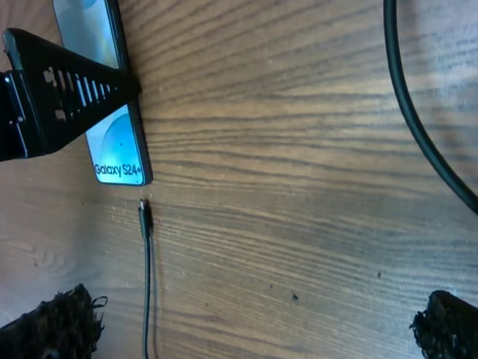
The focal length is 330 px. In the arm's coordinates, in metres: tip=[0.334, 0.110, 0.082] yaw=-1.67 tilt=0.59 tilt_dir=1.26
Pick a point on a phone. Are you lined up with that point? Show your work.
Phone: pixel (86, 16)
Spot straight below the gripper: (367, 206)
Offset right in the picture ~ -0.218 m
Offset up in the picture ~ 0.105 m
Picture right, in the arm's axes = (cos(yaw), sin(yaw)) = (cos(-1.67), sin(-1.67)) = (-0.099, -0.995)
Picture up, in the arm's axes = (-sin(yaw), cos(yaw)) = (0.995, -0.099)
Move = offset right * picture right + offset up * picture up = -0.218 * (-0.099, -0.995) + 0.105 * (0.995, -0.099) = (0.126, 0.207) m
Target = tip + move = (0.334, 0.110) + (0.126, 0.207) = (0.460, 0.317) m
Length of the move = sqrt(0.126**2 + 0.207**2) = 0.242 m
Lined up (within 0.02 m)? 0.242 >= 0.02, so no
